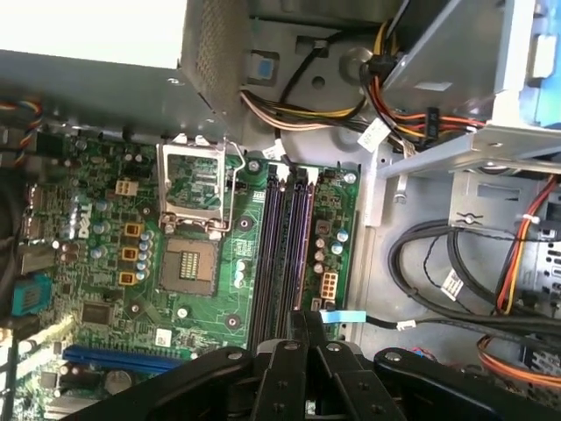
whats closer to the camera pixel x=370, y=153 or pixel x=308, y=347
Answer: It looks like pixel x=308, y=347 is nearer.
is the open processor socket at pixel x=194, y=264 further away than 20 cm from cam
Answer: Yes.
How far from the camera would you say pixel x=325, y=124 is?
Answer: Roughly 26 cm from the viewpoint.
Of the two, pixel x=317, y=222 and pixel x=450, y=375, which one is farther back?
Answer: Pixel x=317, y=222 is farther.
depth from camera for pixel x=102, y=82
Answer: I'd estimate 14 cm.
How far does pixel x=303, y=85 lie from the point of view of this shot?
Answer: Its depth is about 27 cm.
